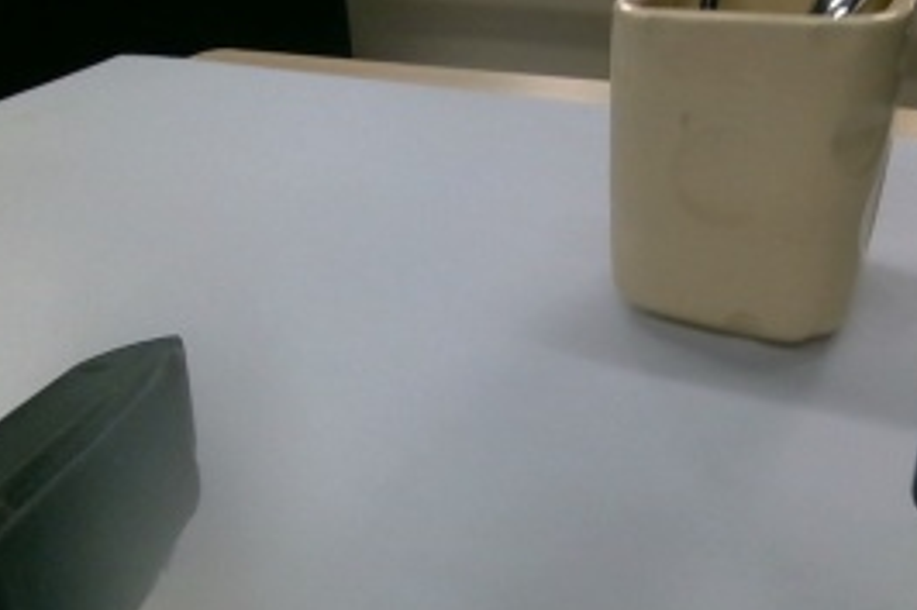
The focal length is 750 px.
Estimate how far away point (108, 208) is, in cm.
40.1
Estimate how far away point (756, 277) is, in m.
0.236
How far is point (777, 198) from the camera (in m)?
0.218
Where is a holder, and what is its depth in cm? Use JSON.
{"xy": [753, 143], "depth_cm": 21.3}
